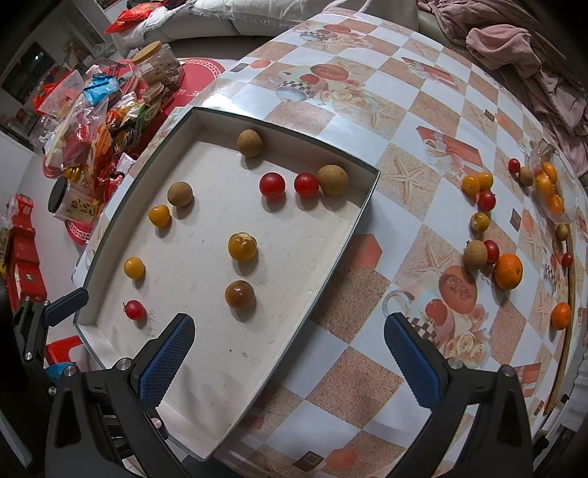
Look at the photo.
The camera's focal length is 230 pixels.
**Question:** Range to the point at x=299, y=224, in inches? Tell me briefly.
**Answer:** The camera is 7.5 inches from the point at x=299, y=224.

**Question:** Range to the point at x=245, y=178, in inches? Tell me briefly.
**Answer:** The camera is 8.0 inches from the point at x=245, y=178.

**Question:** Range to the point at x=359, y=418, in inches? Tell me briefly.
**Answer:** The camera is 6.1 inches from the point at x=359, y=418.

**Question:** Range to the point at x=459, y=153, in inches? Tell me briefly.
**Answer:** The camera is 7.4 inches from the point at x=459, y=153.

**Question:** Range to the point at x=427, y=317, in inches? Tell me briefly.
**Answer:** The camera is 6.5 inches from the point at x=427, y=317.

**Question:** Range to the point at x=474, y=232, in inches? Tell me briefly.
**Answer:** The camera is 6.7 inches from the point at x=474, y=232.

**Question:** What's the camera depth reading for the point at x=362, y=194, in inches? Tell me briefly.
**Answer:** Estimated at 7.4 inches.

